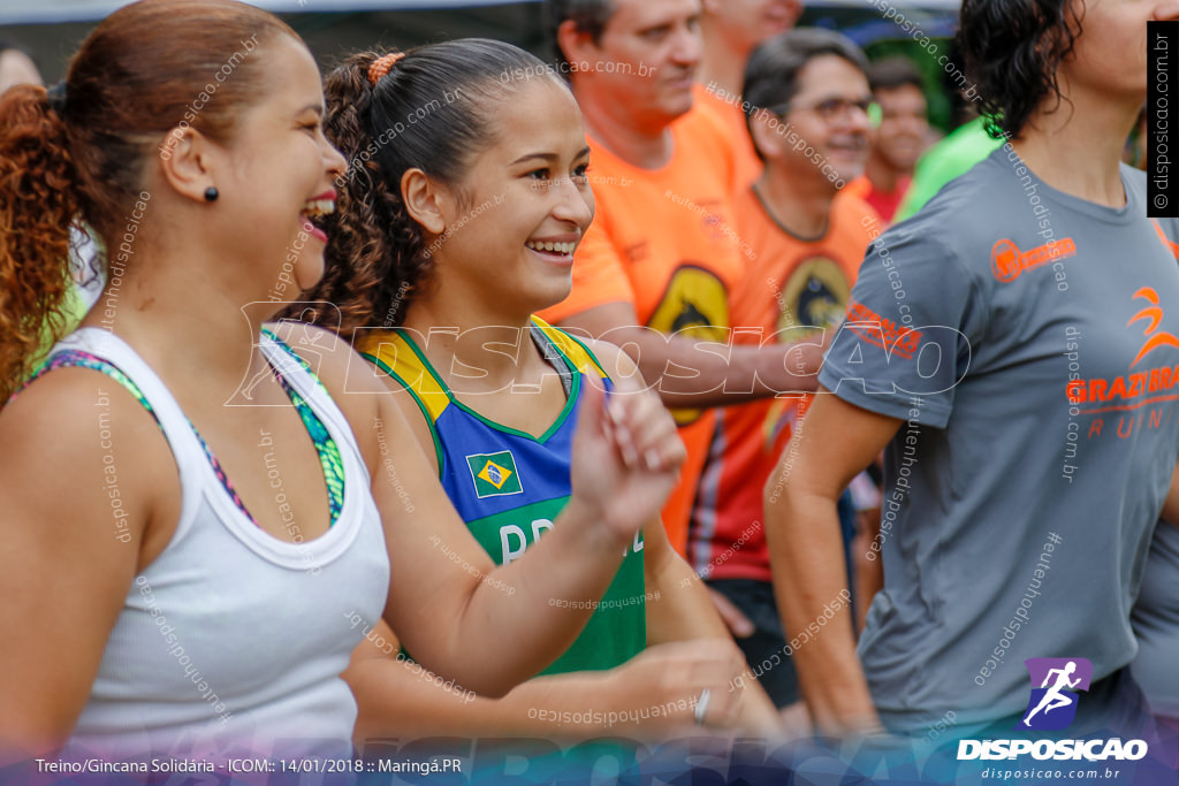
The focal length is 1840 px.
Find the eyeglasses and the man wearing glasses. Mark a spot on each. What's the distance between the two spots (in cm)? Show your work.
Eyeglasses: pixel (833, 108), depth ~ 286.7 cm
Man wearing glasses: pixel (783, 306), depth ~ 266.8 cm
Difference in the image plane ~ 33.3 cm
Depth difference = 286.7 - 266.8 = 19.9 cm
Distance = sqrt(difference in the image plane**2 + depth difference**2) = sqrt(33.3**2 + 19.9**2) = 38.8 cm
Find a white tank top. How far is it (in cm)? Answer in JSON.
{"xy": [235, 607], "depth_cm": 151.7}
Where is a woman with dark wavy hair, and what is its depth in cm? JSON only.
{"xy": [500, 379], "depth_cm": 188.6}
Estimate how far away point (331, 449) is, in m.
1.660
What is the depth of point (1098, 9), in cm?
198.6
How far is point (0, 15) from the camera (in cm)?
328.8
